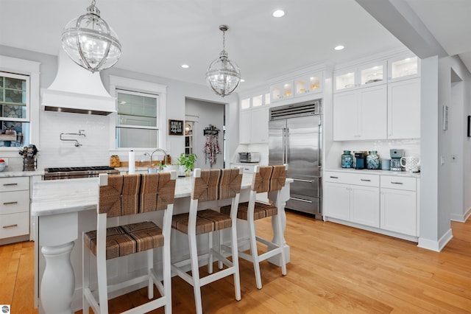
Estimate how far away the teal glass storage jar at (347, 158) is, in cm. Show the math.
Edges: (347, 150), (347, 168)
Actual size: about 31.8 cm
Apparent size = 168 - 150 = 18 px
Focal length: about 250 px
Distance = focal length * actual size / apparent size = 250 * 31.8 / 18 = 441.7 cm
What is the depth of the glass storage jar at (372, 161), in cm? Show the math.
Edges: (373, 150), (373, 169)
Actual size: about 30.9 cm
Apparent size = 169 - 150 = 19 px
Distance = focal length * actual size / apparent size = 250 * 30.9 / 19 = 406.6 cm
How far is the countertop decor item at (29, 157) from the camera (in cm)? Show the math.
Edges: (30, 144), (30, 171)
Actual size: about 38.7 cm
Apparent size = 171 - 144 = 27 px
Distance = focal length * actual size / apparent size = 250 * 38.7 / 27 = 358.3 cm
